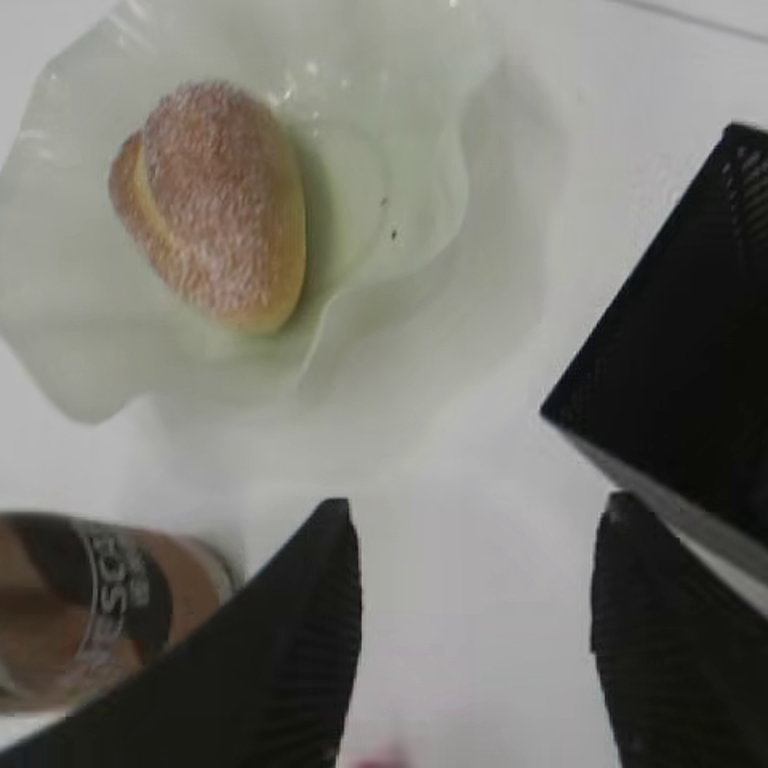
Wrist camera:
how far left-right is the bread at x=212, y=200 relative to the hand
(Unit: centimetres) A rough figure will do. left 9
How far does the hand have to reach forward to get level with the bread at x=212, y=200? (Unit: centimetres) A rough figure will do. 18
